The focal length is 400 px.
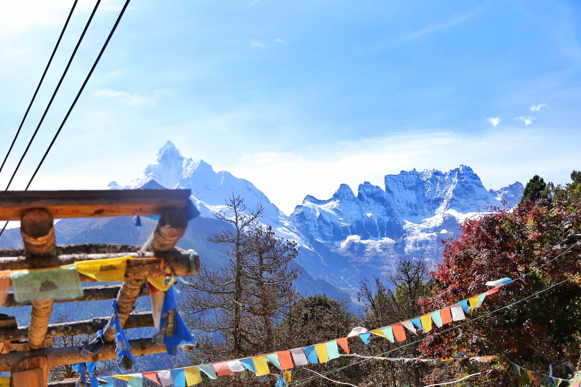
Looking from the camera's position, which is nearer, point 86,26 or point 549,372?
point 86,26

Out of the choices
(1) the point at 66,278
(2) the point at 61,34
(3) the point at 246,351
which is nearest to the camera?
(1) the point at 66,278

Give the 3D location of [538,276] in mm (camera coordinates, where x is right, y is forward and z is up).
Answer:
(5054, 8188, -1685)

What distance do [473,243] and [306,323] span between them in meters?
10.4

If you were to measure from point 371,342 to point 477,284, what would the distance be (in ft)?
33.4

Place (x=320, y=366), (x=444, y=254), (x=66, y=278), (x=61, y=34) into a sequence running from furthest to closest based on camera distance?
(x=320, y=366), (x=444, y=254), (x=61, y=34), (x=66, y=278)

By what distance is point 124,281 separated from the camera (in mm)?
2885

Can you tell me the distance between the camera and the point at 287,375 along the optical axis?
761 cm

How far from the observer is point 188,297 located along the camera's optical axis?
11.9 meters

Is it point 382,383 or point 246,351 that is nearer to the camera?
point 246,351

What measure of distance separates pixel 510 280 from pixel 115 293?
22.1 ft

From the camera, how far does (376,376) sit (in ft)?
52.5

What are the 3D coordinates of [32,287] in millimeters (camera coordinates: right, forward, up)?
(-1587, 2475, -576)

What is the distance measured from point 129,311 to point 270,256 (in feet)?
32.5

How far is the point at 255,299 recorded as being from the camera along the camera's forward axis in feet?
42.2

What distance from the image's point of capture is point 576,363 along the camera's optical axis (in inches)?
339

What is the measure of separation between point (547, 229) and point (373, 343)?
10137 millimetres

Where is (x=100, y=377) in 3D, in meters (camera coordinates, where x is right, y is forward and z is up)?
(-2.80, 5.93, -2.72)

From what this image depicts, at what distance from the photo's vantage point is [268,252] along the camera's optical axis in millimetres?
13336

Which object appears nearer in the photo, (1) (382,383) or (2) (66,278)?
(2) (66,278)

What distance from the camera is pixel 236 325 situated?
11.0m

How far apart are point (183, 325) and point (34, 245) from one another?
1.29 m

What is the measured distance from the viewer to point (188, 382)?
19.4 ft
